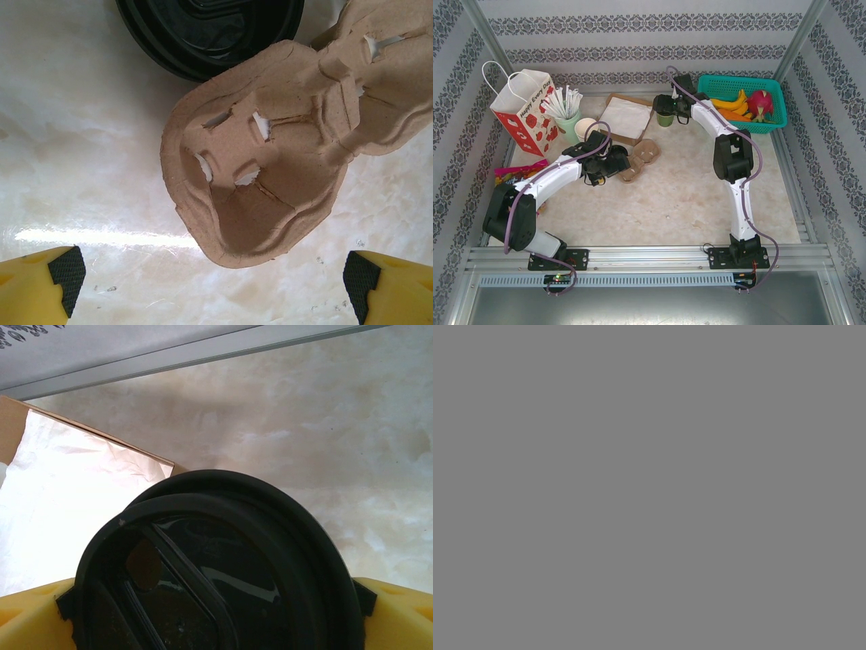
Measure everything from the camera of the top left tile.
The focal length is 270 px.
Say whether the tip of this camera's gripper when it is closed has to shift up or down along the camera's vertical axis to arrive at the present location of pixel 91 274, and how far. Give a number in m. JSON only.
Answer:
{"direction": "down", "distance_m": 0.031}

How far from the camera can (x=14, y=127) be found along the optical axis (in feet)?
0.405

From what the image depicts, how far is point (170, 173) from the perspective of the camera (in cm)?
11.3

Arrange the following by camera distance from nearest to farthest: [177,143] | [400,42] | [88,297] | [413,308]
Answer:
[413,308], [177,143], [88,297], [400,42]

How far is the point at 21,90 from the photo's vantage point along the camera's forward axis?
0.121 meters

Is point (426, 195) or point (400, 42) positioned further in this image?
point (426, 195)

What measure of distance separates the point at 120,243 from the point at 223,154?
84mm

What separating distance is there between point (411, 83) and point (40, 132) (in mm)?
244

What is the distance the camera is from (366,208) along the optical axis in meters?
0.252

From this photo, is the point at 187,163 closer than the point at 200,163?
Yes

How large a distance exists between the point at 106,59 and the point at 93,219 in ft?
0.283

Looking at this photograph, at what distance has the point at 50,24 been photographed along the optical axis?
11.9 centimetres

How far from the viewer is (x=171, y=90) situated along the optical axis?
5.88 inches

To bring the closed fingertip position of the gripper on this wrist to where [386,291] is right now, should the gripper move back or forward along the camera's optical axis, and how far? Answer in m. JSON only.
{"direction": "back", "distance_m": 0.020}

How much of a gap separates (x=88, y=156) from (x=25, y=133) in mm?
30

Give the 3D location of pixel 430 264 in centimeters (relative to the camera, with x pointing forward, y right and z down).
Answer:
(33.7, 27.9, 12.7)

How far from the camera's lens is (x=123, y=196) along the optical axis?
0.153 metres

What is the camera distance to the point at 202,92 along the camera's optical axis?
0.362 ft

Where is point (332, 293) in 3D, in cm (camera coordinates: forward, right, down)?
(26.4, 12.1, 12.9)

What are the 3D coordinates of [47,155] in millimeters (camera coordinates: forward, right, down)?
(132, -83, -5)

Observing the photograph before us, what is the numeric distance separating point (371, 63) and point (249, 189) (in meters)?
0.139

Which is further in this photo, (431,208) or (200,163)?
(431,208)

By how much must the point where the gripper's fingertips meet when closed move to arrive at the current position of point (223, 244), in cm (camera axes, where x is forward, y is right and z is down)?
(4.6, 0.5, 0.8)

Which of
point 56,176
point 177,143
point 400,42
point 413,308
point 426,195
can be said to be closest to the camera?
point 413,308

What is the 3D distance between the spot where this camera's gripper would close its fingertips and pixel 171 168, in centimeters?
4.2

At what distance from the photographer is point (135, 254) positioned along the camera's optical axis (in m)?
0.166

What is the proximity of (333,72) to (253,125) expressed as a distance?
5.6cm
